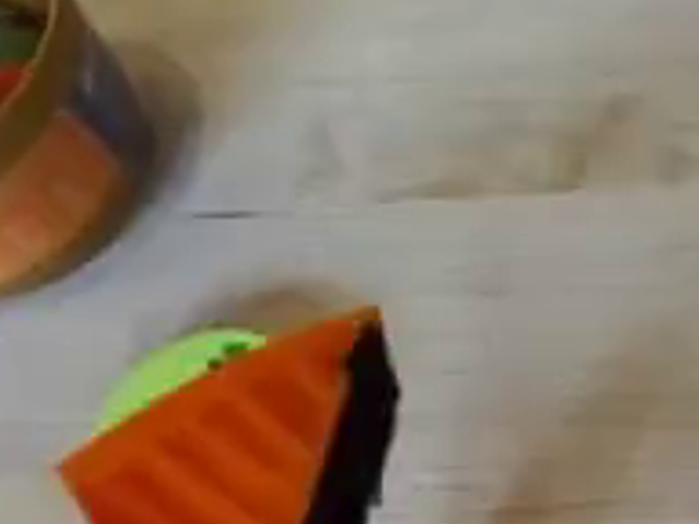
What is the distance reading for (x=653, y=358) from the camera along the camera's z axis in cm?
48.5

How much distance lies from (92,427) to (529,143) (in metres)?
0.20

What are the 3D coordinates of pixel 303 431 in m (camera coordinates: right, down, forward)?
(-0.005, 0.019, 0.157)

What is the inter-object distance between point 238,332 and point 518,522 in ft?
0.47

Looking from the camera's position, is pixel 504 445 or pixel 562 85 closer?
pixel 504 445

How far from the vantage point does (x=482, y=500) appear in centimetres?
48.1

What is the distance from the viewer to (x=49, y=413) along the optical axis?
56.3 cm

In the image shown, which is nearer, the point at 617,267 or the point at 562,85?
the point at 617,267

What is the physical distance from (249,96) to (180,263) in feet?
0.28

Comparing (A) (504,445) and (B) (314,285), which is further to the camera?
(B) (314,285)

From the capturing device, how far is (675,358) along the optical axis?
482 millimetres

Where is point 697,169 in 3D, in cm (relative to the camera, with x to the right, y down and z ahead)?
(13.7, -3.7, 51.9)

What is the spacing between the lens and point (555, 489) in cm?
47.4

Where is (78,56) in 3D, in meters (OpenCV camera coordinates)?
(-0.099, -0.078, 0.542)

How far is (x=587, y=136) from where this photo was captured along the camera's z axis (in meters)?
0.54

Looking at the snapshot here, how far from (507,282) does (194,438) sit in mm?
373

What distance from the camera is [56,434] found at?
55.7 centimetres

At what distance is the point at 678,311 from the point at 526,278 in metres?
0.06

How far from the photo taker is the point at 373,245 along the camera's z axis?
1.807ft

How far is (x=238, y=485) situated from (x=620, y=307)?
0.37 metres

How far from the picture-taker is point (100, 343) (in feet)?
1.87
